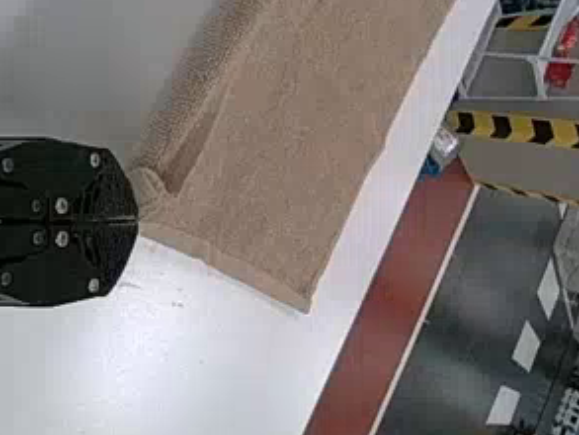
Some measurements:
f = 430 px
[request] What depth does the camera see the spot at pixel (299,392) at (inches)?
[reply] 19.3 inches from the camera.
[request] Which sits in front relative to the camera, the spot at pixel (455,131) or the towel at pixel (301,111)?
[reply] The closer one is the towel at pixel (301,111).
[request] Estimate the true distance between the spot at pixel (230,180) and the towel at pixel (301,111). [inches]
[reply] Straight line: 3.7 inches.
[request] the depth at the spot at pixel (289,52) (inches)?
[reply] Somewhere near 13.9 inches.
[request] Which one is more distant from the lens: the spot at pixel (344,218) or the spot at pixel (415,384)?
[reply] That's the spot at pixel (415,384).
